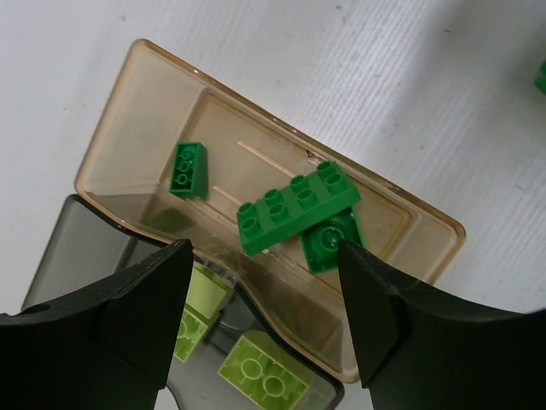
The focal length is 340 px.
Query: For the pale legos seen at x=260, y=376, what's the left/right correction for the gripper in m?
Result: 0.003 m to the left
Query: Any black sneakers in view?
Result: no
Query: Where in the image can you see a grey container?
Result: x=60, y=248
